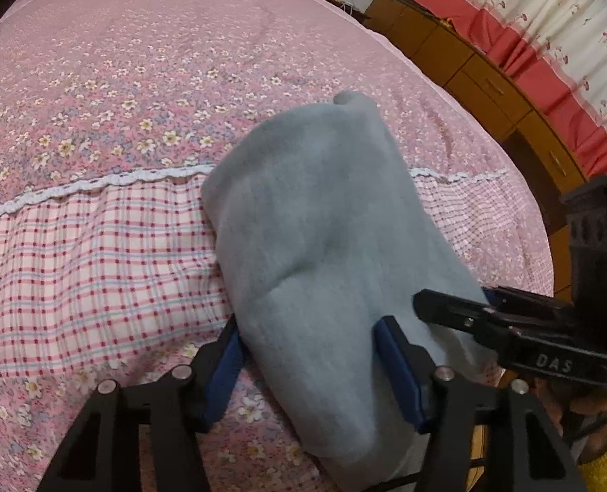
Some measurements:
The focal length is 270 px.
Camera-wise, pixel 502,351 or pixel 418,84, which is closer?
pixel 502,351
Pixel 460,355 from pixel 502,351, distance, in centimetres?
3.8
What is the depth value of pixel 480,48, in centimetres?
113.3
